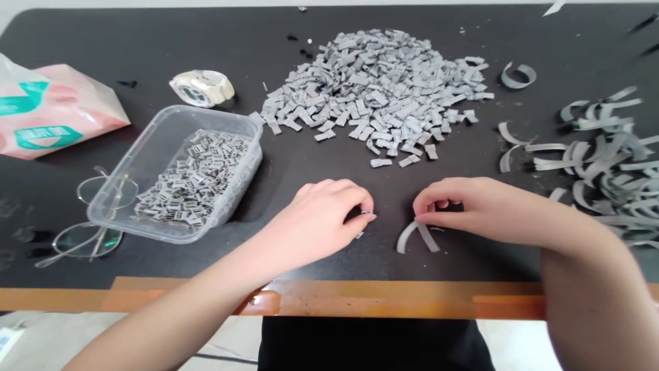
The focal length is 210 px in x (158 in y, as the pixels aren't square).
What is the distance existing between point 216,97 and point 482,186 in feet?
1.092

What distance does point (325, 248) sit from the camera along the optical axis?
0.565 feet

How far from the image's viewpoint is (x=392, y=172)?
260 millimetres

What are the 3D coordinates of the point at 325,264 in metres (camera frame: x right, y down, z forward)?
(-0.004, 0.117, 0.233)

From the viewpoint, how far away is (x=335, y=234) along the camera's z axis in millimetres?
176

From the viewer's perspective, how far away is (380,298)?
8.43 inches

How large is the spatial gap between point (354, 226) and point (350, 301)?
111mm

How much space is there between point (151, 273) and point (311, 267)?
0.183 m

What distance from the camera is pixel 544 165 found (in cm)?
24.0

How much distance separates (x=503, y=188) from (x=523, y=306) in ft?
0.594

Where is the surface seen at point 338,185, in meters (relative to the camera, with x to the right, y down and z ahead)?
(0.009, 0.001, 0.210)

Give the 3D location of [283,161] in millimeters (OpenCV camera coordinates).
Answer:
(-58, -40, 274)

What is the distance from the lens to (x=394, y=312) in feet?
0.685

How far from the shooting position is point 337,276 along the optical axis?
231 millimetres

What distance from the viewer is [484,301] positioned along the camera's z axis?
0.207 meters

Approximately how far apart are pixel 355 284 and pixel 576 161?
333 mm

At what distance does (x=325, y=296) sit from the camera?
0.722ft
